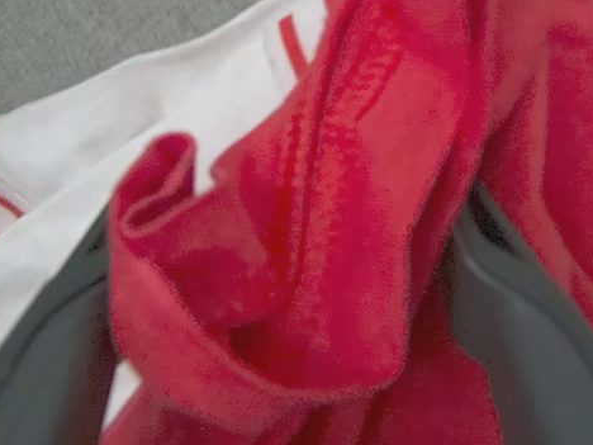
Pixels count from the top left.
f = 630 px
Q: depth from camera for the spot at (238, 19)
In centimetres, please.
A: 14.5 centimetres
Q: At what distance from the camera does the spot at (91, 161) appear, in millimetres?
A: 147 millimetres
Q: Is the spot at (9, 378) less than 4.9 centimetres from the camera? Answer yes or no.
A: No
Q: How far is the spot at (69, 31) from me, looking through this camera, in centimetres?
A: 16.4 centimetres
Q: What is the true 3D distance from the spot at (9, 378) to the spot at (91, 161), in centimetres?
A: 8.7 centimetres
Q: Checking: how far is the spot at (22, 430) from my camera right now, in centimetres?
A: 6.6 centimetres
